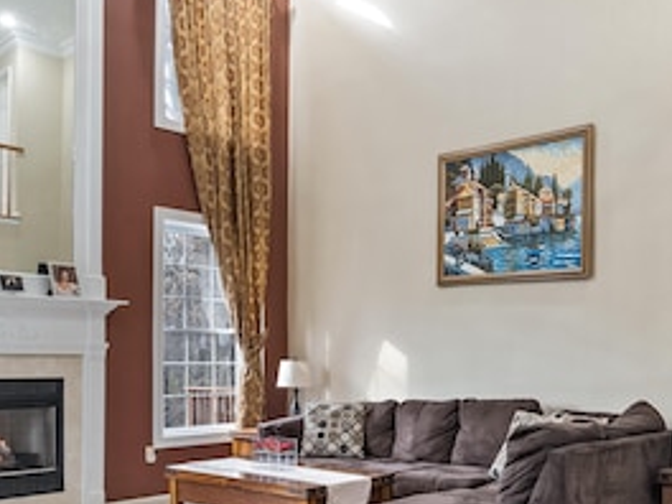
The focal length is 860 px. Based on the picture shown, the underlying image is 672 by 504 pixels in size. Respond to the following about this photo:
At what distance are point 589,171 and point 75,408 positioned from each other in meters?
3.73

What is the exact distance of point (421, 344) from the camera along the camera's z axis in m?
6.24

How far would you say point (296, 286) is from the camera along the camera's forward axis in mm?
7297

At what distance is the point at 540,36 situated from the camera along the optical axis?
571 cm

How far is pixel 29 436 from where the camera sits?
5774 mm

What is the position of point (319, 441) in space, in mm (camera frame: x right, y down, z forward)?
(-105, 1291, 5785)

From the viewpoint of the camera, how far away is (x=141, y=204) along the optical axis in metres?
6.46

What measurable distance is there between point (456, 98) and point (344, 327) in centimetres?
199

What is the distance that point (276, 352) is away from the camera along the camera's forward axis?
7260mm

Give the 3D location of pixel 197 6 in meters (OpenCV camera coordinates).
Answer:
(-1.04, -1.86, 6.80)

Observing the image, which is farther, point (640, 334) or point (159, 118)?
point (159, 118)

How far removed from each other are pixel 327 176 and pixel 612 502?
3927 millimetres

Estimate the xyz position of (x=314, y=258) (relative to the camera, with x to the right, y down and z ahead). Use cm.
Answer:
(-17, 6, 717)

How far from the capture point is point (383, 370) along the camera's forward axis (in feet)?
21.3

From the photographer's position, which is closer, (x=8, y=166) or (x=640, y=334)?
(x=640, y=334)

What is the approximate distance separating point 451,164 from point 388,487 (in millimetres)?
2518

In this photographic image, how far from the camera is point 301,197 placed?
24.0 ft

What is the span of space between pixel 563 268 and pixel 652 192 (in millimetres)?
733

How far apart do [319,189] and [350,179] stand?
0.35 m

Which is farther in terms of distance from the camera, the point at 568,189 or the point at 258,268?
the point at 258,268

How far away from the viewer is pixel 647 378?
4.96 meters
